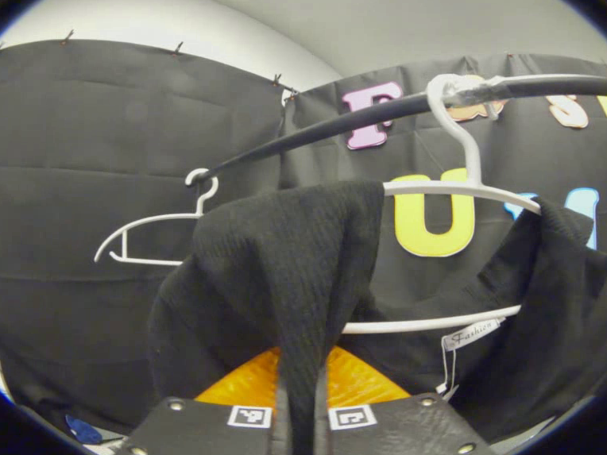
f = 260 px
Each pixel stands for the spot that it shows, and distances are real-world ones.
The spot at (445, 147) is how far from the spot at (287, 318)?
929 mm

What depth does the camera see the spot at (356, 295) at?
113 mm

How far is the spot at (288, 250) located from the spot at (380, 52)?
2690 mm

How far off is the spot at (260, 108) from whoever took this picture?
1167 mm

